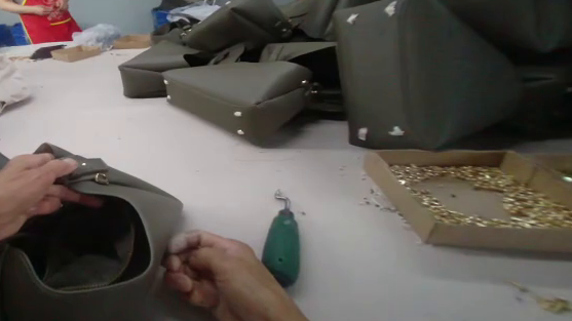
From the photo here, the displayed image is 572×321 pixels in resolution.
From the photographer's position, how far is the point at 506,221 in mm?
485

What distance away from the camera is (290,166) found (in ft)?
1.753

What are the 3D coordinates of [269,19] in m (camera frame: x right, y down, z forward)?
(-0.017, -0.411, 0.733)

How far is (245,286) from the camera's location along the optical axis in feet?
0.907

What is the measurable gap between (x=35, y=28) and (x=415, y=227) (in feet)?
6.762

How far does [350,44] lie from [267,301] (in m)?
0.476

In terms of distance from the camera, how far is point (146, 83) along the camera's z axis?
2.195 feet

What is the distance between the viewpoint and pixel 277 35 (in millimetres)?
786

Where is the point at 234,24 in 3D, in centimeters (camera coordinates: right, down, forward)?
(-9.0, -40.9, 72.7)

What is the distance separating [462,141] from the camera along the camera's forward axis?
0.567m

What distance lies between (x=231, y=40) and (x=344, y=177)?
526 mm

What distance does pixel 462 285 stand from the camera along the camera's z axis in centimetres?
40.0

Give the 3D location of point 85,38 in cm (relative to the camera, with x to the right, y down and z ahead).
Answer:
(-79.0, -69.1, 114.5)

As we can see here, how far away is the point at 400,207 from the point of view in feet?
1.588

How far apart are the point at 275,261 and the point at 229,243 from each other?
4.6 cm

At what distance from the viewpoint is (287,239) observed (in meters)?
0.384
